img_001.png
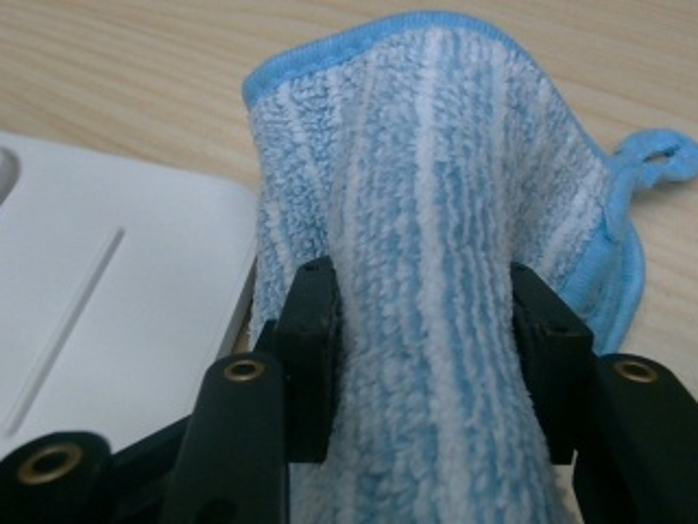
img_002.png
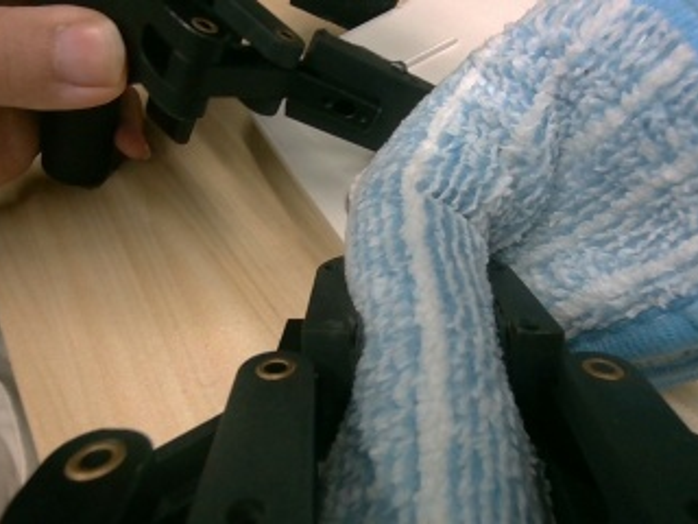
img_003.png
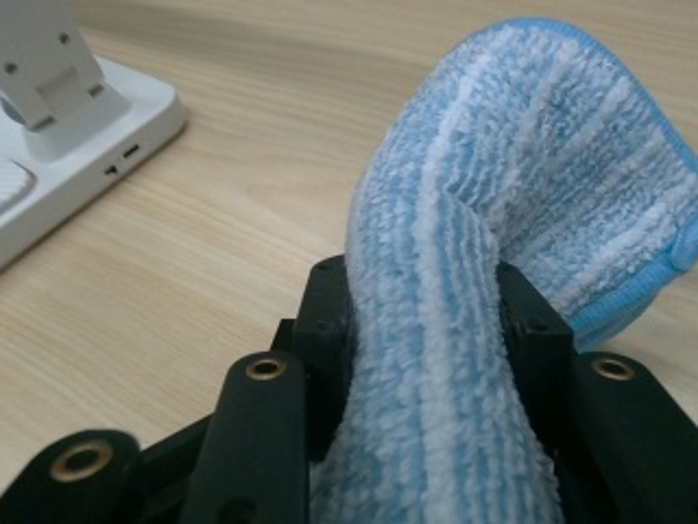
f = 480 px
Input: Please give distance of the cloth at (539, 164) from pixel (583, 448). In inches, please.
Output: 2.2
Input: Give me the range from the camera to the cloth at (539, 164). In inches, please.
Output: 3.7
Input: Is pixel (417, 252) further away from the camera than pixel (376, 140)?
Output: Nope.
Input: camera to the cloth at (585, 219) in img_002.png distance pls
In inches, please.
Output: 3.6
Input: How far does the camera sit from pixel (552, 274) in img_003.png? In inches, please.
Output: 4.0
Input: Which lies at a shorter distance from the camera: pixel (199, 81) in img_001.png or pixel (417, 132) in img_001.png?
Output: pixel (417, 132) in img_001.png
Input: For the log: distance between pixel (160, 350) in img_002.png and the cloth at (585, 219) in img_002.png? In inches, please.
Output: 4.9
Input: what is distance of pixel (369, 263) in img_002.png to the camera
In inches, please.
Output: 3.3
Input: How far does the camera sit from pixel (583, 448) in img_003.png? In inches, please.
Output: 2.4
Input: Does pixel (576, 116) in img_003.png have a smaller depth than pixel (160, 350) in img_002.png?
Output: Yep.
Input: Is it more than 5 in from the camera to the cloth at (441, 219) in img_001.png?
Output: Nope.
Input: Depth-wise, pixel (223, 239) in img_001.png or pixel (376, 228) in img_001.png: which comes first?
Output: pixel (376, 228) in img_001.png
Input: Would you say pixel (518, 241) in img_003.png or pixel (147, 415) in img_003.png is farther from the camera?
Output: pixel (147, 415) in img_003.png
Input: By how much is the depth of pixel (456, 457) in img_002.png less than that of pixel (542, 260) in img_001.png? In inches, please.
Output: 1.9
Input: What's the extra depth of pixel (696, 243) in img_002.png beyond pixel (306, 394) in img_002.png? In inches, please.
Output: 1.1
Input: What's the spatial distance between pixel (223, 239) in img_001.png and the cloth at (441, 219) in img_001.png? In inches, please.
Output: 3.5
